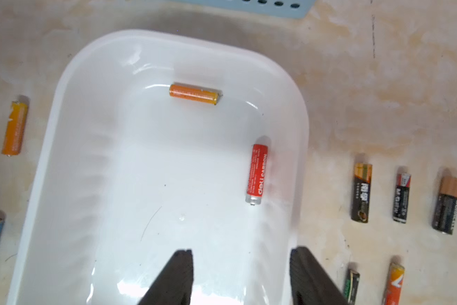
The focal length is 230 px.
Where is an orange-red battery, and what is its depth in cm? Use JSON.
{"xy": [395, 275], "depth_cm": 21.1}
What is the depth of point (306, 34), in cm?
23.4
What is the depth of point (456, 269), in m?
0.22
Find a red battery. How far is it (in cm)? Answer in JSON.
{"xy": [261, 150], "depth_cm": 20.7}
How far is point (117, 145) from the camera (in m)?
0.21
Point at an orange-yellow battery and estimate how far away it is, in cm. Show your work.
Pixel: (19, 108)
Edge pixels: (10, 155), (20, 102)
Span in pixels = sqrt((20 - 10)**2 + (155 - 102)**2) = 54 px
Real span ~ 4.3 cm
Distance from the camera = focal length * real span / span in pixels = 230 * 4.3 / 54 = 18.3 cm
